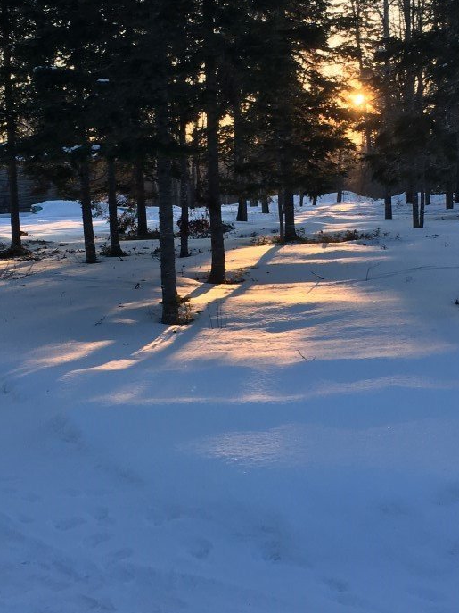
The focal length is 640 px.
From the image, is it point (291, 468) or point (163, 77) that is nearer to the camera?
point (291, 468)

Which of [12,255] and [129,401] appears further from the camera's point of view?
[12,255]

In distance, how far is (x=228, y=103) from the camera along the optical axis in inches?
574

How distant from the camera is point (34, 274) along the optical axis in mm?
16975

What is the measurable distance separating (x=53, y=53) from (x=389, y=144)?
6077mm

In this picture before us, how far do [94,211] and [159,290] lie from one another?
107ft

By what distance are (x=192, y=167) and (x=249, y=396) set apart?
3345 centimetres

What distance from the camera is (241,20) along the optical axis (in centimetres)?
1037

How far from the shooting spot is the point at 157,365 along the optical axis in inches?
312

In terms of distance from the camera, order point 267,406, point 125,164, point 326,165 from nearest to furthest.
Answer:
point 267,406
point 125,164
point 326,165

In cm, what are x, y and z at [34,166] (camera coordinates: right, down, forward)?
(-567, -409, 1850)

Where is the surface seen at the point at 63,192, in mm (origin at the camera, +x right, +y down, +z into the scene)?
(-5435, -3770, 20941)

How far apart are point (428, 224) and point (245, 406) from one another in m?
23.0

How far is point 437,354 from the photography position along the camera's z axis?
24.6 feet

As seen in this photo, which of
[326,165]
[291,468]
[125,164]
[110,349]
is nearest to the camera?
[291,468]

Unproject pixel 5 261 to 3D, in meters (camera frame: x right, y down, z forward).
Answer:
(-7.20, -1.47, 20.82)

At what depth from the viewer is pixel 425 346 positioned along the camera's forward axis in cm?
785

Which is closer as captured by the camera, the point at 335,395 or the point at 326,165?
the point at 335,395

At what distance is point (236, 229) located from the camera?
2961 centimetres

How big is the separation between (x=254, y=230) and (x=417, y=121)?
725 inches

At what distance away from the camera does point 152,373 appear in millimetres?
7567

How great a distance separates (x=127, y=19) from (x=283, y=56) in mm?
3568

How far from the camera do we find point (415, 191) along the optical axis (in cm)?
2340
